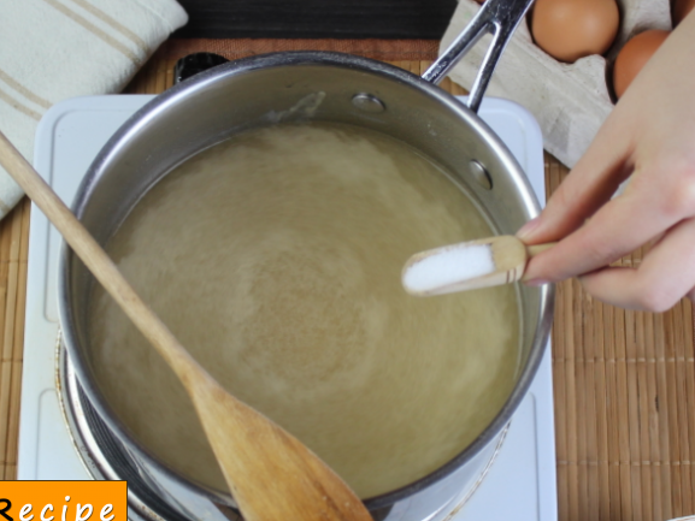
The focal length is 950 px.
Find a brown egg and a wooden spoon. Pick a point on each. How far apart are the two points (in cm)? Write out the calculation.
Brown egg: pixel (635, 57), depth: about 49.2 cm
Wooden spoon: pixel (233, 430), depth: about 34.2 cm
Difference across the image: about 25.5 cm
Depth difference = 49.2 - 34.2 = 15.0 cm
Total distance = sqrt(difference across the image^2 + depth difference^2) = sqrt(25.5^2 + 15.0^2) = 29.6 cm
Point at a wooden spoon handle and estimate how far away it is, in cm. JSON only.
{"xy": [36, 190], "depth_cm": 34.6}
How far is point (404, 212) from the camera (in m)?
0.45
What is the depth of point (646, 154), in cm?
31.1
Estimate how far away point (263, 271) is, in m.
0.44
